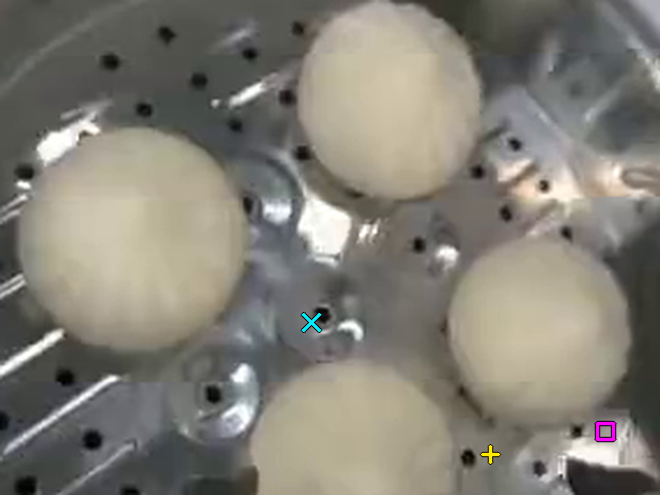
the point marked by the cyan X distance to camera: 28.9 cm.
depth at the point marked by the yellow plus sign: 29.5 cm.
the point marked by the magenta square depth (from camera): 29.0 cm.
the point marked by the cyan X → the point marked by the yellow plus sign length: 8.9 cm.
